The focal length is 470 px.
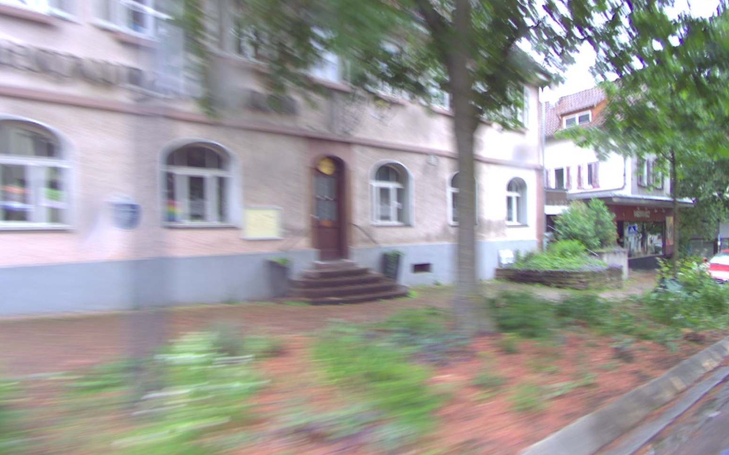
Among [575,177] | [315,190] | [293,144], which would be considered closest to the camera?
[293,144]

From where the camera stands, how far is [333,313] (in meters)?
8.42

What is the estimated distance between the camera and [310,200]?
11.2m

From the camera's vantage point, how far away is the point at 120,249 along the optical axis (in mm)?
8199

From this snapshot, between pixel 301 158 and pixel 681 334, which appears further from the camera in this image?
pixel 301 158

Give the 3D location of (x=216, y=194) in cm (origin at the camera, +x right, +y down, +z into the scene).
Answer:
(-314, -67, 977)

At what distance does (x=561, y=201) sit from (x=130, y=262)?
18211 millimetres

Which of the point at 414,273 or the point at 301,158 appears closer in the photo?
the point at 301,158

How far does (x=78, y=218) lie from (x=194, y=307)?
2467mm

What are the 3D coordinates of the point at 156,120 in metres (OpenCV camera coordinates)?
(-1.30, -0.65, 2.88)

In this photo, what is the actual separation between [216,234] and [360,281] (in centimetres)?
344

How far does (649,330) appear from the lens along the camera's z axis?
6.62 metres

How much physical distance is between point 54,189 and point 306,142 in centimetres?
532

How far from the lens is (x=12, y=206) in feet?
43.2

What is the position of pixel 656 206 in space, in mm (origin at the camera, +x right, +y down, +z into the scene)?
(15453, -1073, 26309)

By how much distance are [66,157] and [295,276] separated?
5072 millimetres

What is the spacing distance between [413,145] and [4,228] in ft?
32.2

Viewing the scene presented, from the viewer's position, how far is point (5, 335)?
5.73m

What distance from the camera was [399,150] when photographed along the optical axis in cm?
1320

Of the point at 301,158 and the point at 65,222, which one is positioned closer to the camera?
the point at 65,222

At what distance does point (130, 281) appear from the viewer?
27.0ft

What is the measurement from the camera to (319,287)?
33.1 ft

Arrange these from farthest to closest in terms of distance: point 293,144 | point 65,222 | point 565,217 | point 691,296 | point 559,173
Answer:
point 559,173
point 565,217
point 293,144
point 691,296
point 65,222
